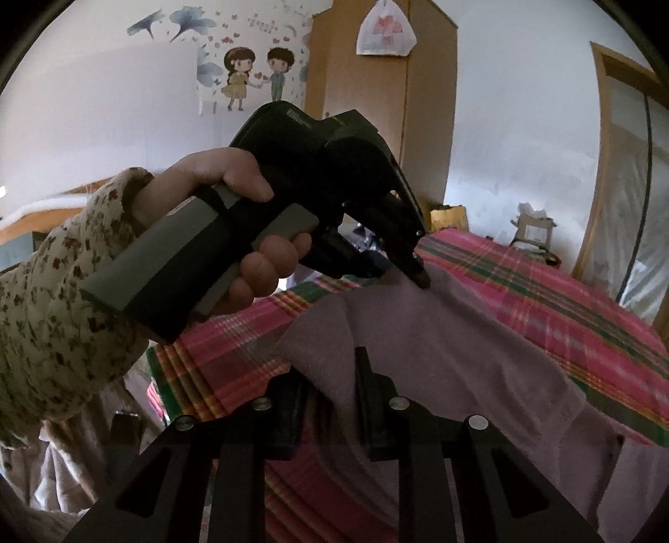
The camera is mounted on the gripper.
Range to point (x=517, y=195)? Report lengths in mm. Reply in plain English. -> In camera coordinates, point (x=517, y=195) has a depth of 1135 mm.
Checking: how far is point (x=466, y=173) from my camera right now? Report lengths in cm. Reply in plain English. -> Along the camera's viewing axis, point (x=466, y=173) is 134.6 cm out.
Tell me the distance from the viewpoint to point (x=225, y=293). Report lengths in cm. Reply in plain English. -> Looking through the camera, point (x=225, y=293) is about 9.8 cm away.
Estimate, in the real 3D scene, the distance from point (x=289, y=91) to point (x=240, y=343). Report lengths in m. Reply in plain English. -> distance from point (x=289, y=91) to point (x=240, y=343) is roughly 1.748 m
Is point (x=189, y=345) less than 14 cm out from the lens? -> no
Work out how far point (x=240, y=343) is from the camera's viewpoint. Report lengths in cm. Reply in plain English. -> In camera coordinates, point (x=240, y=343) has a depth of 22.7 cm.
